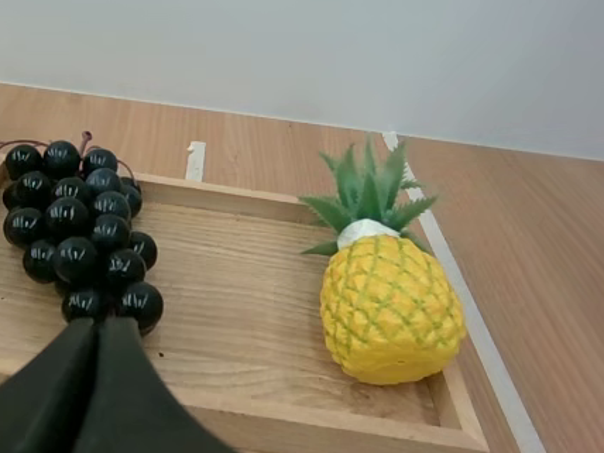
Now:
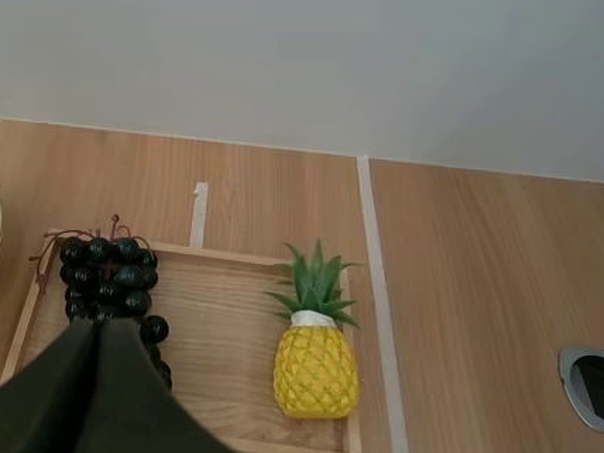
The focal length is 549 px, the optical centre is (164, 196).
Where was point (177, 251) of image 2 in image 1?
[168, 184]
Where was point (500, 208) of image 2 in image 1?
[565, 184]
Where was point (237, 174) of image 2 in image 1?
[241, 138]
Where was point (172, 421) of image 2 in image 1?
on the gripper
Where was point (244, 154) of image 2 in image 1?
[248, 122]
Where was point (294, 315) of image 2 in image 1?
[343, 233]
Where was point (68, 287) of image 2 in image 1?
[12, 207]
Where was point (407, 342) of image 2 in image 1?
[496, 309]
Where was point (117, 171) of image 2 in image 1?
[92, 126]
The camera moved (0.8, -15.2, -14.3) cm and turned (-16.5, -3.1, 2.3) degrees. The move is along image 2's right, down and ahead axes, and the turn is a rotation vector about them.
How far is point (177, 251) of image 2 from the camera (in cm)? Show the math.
In image 1: (168, 184)
Lens distortion: small
Without the rotation = (168, 184) rotated by (16.5, 3.1, -2.3) degrees = (195, 19)
Parallax in y = 19 - 251 = -232 px
Pixels from centre = 19 - 196 = -177 px
Depth = (focal length × move down - pixels from centre × move ahead) / parallax = (549 × (-15.2) - (-177) × (-14.3)) / (-232) = (-8344.8 - 2531.1) / (-232) = -10875.9 / (-232) = 46.9 cm
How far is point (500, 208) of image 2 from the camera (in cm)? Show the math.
In image 1: (565, 184)
Lens distortion: too large to triangulate
Depth ≈ 53.1 cm
